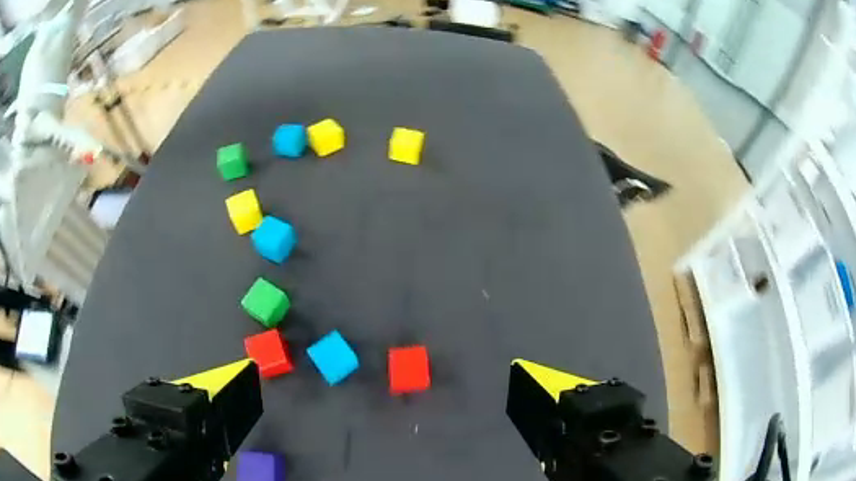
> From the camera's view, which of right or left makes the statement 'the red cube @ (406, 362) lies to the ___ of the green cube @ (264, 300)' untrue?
Left
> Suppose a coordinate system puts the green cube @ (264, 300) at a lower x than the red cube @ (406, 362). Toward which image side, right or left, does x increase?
Right
